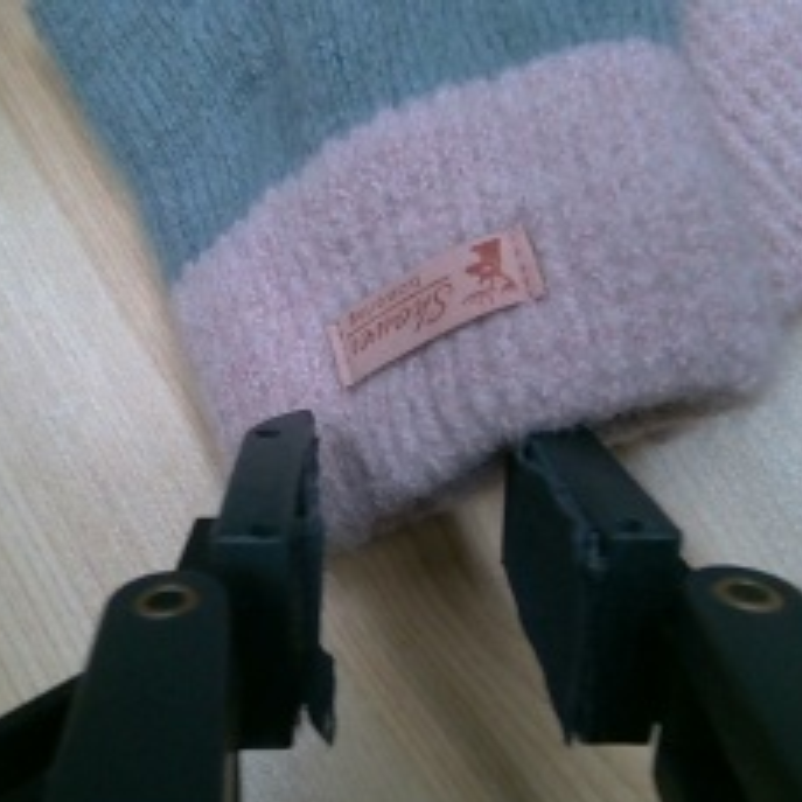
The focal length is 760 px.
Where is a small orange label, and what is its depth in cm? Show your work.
Pixel: (439, 302)
Endpoints: (333, 352), (532, 255)
Apparent size = √((532 - 333)² + (352 - 255)²) = 221 px
True size ≈ 3.1 cm
Depth = focal length × true size / apparent size = 760 × 3.1 / 221 = 10.7 cm
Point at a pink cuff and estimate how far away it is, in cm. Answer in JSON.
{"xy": [586, 246], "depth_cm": 10.5}
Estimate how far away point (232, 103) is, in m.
0.133
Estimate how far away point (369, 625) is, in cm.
12.1
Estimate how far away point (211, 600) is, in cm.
6.7
